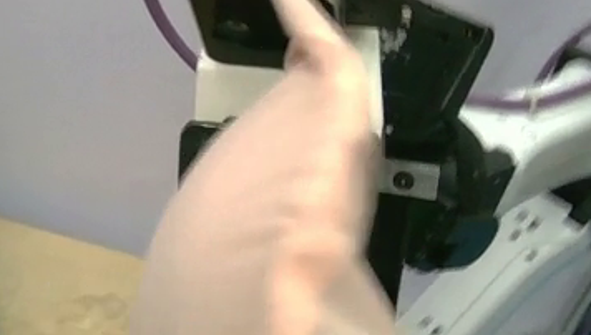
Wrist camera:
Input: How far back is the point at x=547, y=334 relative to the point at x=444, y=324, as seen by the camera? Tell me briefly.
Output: Close to 0.308 metres.
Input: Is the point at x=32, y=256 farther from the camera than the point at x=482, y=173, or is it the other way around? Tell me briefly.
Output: That would be the point at x=32, y=256.
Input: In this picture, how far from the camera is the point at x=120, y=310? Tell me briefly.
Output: Estimated at 0.752 metres.
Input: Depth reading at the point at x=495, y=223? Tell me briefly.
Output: Somewhere near 0.357 metres.
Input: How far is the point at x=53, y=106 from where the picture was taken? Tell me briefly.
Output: The depth is 0.778 metres.
